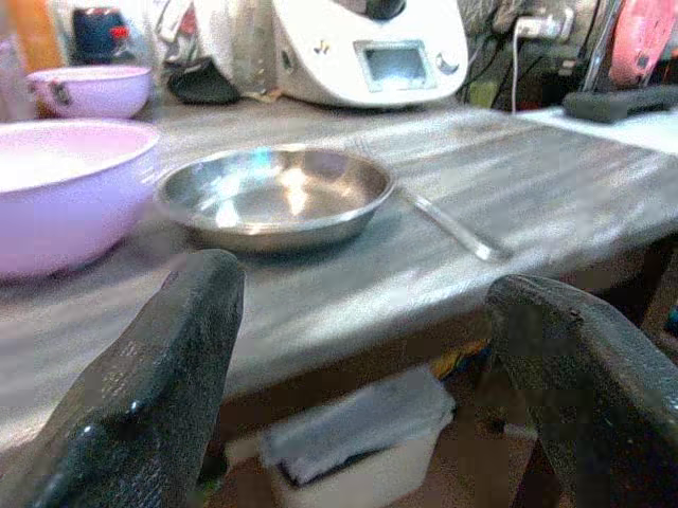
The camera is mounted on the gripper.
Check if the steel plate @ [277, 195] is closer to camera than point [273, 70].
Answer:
yes
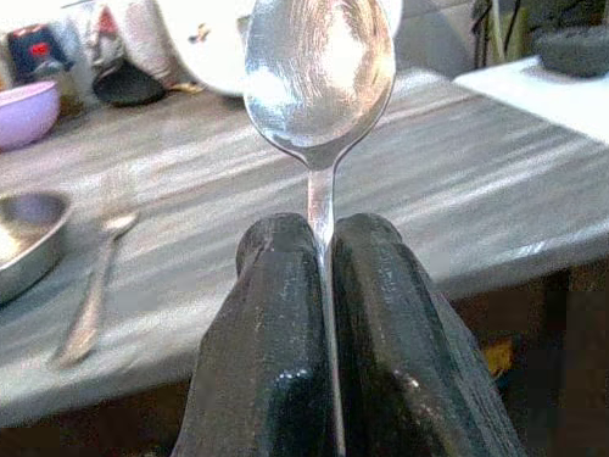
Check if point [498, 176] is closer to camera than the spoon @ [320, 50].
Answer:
no
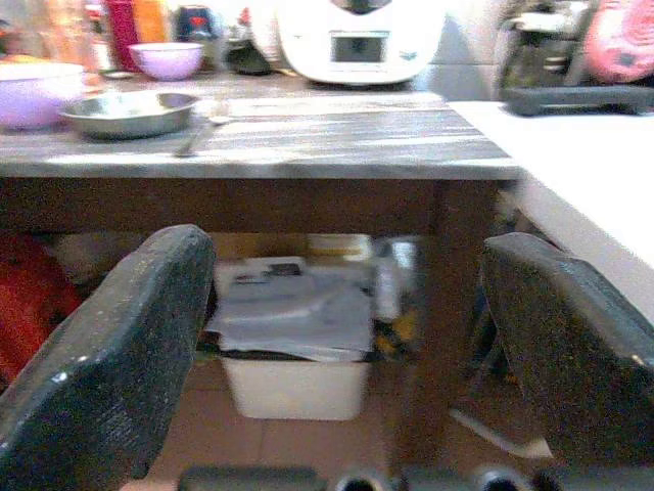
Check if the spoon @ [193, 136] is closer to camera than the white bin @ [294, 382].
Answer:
yes
